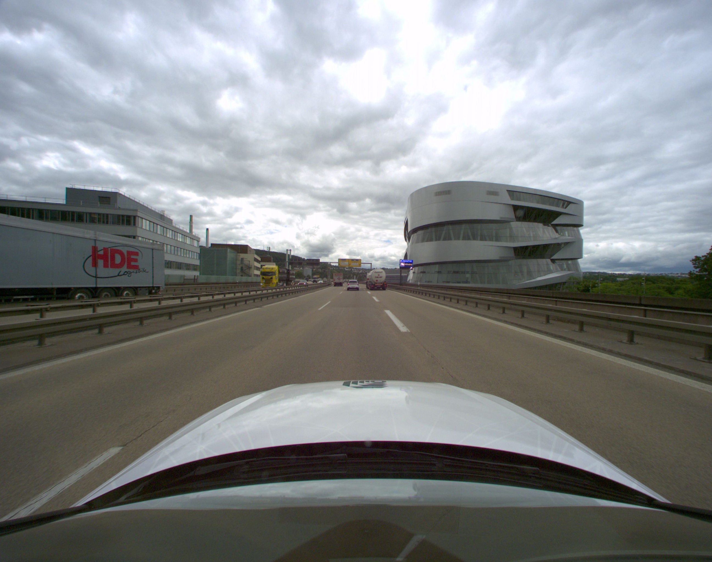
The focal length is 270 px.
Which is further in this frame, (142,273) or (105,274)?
(142,273)

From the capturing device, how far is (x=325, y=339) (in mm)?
6981

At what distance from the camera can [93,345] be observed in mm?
6241

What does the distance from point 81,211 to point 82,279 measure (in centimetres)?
4986

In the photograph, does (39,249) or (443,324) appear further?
(39,249)

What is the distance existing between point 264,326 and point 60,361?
4.62 metres

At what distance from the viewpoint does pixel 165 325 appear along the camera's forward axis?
896cm

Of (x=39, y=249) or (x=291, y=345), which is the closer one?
(x=291, y=345)

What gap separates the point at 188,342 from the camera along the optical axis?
6.70 m

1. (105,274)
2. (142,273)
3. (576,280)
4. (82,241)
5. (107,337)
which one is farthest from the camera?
(576,280)

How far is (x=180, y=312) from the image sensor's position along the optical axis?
37.6 ft

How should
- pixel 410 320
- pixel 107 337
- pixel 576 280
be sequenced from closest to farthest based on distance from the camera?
pixel 107 337, pixel 410 320, pixel 576 280

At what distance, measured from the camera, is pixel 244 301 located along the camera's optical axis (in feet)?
57.9

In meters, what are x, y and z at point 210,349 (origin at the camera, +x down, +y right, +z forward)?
(1.57, -3.39, 6.00)

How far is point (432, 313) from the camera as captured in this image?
12100 millimetres

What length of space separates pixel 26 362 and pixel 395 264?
3913 cm

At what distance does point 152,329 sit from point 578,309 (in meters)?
12.2

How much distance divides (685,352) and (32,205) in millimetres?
74703

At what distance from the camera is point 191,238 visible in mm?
76619

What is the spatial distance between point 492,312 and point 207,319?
11828 mm

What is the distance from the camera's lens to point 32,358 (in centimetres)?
509

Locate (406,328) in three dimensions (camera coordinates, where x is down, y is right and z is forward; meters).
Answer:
(1.52, 1.43, 8.46)

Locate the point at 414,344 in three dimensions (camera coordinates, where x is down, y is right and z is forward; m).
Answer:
(1.51, 1.25, 6.24)
